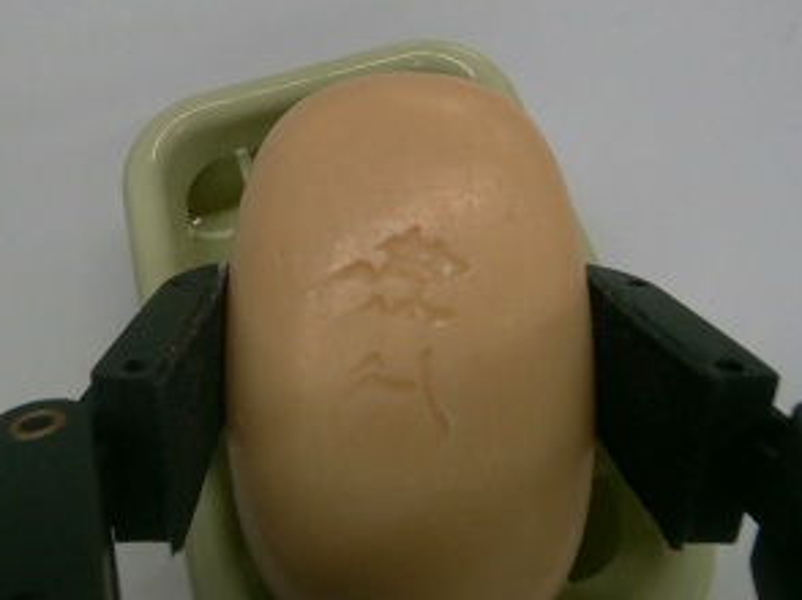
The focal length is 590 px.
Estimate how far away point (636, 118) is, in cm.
15.6
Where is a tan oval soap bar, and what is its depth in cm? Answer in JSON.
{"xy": [407, 334], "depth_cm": 7.7}
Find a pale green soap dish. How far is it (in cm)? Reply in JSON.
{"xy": [195, 145], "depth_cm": 12.6}
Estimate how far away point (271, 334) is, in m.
0.080
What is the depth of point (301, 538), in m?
0.076
